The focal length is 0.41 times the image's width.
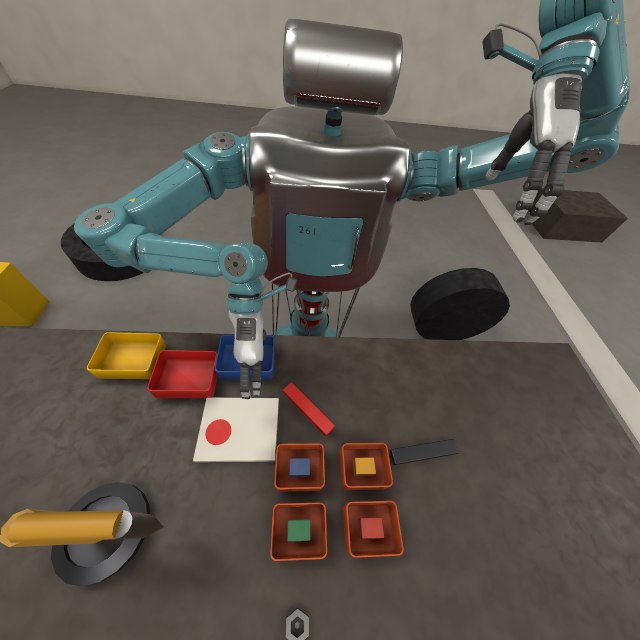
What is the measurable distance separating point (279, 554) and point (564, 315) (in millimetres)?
2667

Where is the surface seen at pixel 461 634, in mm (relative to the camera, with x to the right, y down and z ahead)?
(227, 505, 461)

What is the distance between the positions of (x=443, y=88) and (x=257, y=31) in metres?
2.623

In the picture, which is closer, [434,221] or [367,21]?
[434,221]

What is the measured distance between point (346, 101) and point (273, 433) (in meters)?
0.658

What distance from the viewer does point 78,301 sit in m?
1.898

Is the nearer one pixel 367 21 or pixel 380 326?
pixel 380 326

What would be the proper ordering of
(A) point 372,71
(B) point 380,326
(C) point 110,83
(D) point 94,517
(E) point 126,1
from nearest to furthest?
1. (D) point 94,517
2. (A) point 372,71
3. (B) point 380,326
4. (E) point 126,1
5. (C) point 110,83

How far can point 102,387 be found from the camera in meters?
0.643

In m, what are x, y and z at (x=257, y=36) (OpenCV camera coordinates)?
(-0.791, -3.588, 3.629)

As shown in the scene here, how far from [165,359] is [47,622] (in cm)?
44.1

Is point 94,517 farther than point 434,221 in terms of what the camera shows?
No

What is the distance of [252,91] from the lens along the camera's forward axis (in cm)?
407.7

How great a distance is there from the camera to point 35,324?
1.767 meters

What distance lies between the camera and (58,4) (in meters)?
3.366

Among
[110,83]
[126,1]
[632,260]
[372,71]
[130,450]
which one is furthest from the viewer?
[110,83]

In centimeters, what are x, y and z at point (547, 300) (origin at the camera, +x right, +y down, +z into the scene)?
(183.9, -15.8, 231.8)

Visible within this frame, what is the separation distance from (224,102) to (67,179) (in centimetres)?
255.0

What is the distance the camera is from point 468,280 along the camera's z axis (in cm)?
158.5

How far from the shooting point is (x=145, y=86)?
3.998 metres

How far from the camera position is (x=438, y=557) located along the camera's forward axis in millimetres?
517

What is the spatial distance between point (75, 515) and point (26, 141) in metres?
4.467

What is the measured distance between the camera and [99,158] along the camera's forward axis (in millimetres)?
2984
